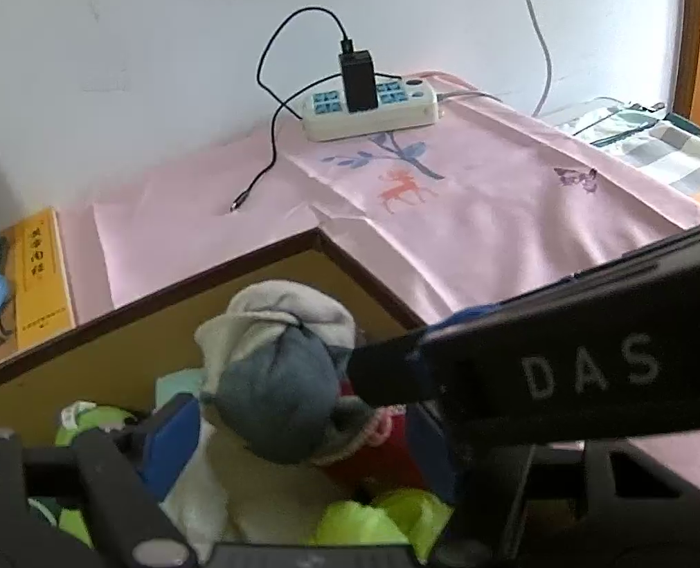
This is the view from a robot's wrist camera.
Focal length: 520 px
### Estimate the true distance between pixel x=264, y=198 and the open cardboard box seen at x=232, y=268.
Straight line: 26.8cm.

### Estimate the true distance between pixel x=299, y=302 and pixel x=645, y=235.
Straight line: 36.1cm.

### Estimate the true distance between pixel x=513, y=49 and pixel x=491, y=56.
Straight line: 5.7cm.

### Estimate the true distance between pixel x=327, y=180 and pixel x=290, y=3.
Straight line: 25.6cm.

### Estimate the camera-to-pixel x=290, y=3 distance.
Roughly 57.8cm.

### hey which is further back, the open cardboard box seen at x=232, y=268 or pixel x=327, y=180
Pixel x=327, y=180 is deeper.

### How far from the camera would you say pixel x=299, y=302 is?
About 19.6cm.

